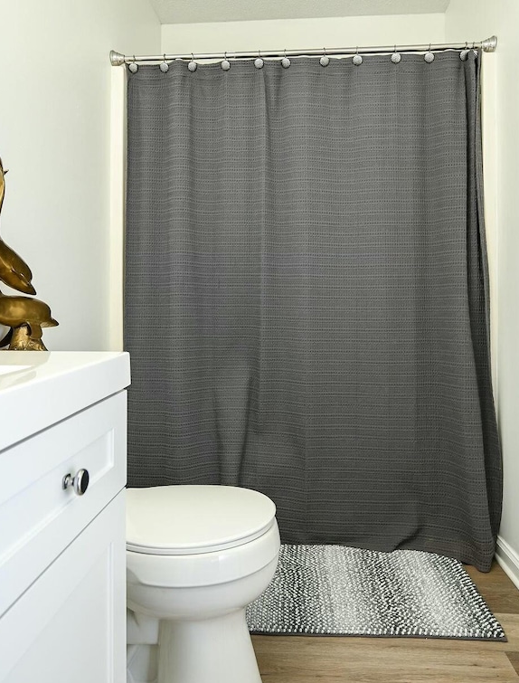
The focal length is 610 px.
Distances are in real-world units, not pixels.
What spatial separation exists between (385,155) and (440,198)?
262mm

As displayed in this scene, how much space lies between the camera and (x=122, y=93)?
92.7 inches

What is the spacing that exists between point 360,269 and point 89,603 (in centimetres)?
169

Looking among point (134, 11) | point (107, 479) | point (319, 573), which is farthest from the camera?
point (134, 11)

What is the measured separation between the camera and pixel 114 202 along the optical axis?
2.36 metres

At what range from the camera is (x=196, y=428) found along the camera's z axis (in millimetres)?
2343

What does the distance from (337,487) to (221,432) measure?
0.49 m

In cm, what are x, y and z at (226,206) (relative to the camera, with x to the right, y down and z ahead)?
(-13, -51, 234)

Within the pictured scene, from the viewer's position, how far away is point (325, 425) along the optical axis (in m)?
2.32

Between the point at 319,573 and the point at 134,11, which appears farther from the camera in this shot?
the point at 134,11

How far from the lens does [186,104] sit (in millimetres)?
2326

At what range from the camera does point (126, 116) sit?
238 centimetres

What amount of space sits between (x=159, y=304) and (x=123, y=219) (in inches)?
14.1

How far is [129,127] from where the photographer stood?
2371mm

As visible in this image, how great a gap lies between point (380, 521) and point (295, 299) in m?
0.89

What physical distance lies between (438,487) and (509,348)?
0.58 metres

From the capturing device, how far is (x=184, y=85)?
233cm

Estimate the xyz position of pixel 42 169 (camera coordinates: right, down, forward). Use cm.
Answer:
(-62, -49, 176)

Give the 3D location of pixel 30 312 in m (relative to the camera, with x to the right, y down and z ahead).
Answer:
(-0.54, -0.07, 1.44)

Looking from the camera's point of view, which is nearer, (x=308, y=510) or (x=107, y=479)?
(x=107, y=479)

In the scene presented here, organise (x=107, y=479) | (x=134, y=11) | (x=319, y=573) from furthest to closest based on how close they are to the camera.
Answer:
(x=134, y=11)
(x=319, y=573)
(x=107, y=479)

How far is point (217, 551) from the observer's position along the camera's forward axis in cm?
132
